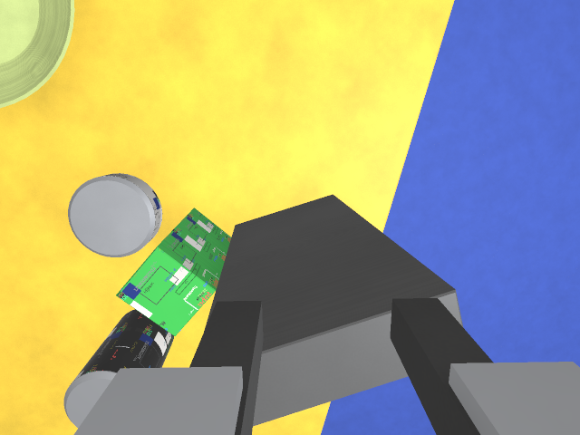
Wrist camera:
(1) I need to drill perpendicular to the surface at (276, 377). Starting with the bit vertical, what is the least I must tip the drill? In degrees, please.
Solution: 0°
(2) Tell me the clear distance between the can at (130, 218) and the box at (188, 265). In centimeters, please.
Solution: 1.3 centimeters
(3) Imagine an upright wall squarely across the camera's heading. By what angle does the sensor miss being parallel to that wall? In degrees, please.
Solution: 76°
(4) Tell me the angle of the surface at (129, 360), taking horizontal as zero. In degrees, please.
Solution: 90°
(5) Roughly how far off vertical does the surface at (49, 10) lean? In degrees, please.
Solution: 61°
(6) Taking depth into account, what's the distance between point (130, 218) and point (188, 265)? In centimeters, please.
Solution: 12.9 centimeters
